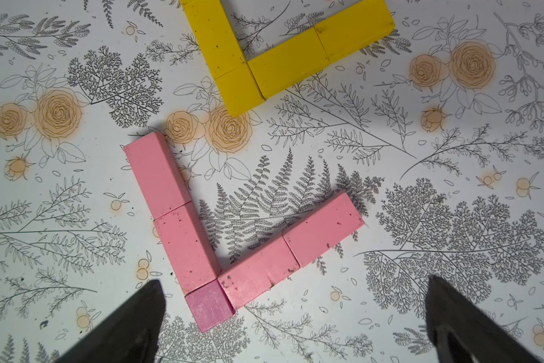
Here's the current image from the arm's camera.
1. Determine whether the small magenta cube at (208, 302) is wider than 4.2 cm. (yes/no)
no
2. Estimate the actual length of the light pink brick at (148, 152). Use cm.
6.0
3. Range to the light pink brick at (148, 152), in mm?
215
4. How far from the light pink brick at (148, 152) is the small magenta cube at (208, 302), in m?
0.121
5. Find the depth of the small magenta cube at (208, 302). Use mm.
211
